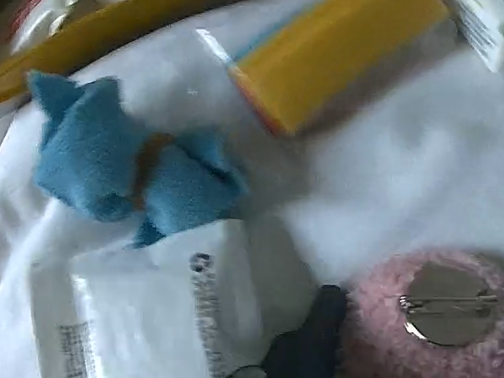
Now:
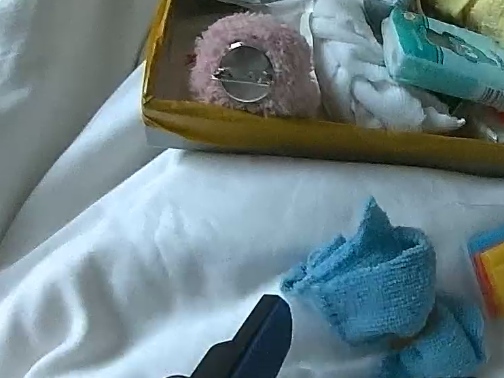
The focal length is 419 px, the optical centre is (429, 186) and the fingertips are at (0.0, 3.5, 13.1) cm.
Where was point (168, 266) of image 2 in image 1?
out of view
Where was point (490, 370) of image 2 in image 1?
[272, 207]
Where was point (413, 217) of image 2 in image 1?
[167, 64]
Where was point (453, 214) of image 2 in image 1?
[217, 41]
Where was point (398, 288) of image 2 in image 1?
[78, 147]
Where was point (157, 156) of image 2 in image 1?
[8, 126]
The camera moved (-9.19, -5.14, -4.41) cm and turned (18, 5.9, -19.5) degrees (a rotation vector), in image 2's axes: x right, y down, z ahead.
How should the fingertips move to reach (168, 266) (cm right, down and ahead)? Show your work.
Same point in image 1: out of view, so can't triangulate
Depth by eye ≈ 12.5 cm
Right of the camera ≈ -9.2 cm
Down from the camera ≈ 2.9 cm
From the fingertips = (right, down, depth) − fingertips = (-9.2, 2.9, 12.5) − (0.0, 3.5, 13.1) = (-9.2, -0.6, -0.6) cm
Between the fingers? no
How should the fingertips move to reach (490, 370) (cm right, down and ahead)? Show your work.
Same point in image 1: (272, 207)
Lens distortion: large, but it has little effect on this depth
Without the rotation = (272, 207) rotated by (-18, -5.9, 19.5) degrees = (191, 278)
Disparity in x = 191 − 490 = -299 px
Pixels from centre = 191 − 429 = -238 px
Depth = (focal length × move right − pixels from centre × move ahead) ÷ disparity = (419 × (-9.19) − (-238) × (-4.41)) ÷ (-299) = (-3850.61 − 1049.58) ÷ (-299) = -4900.19 ÷ (-299) = 16.4 cm
Right of the camera ≈ 2.6 cm
Down from the camera ≈ 7.8 cm
From the fingertips = (right, down, depth) − fingertips = (2.6, 7.8, 16.4) − (0.0, 3.5, 13.1) = (2.6, 4.3, 3.3) cm
Between the fingers? no
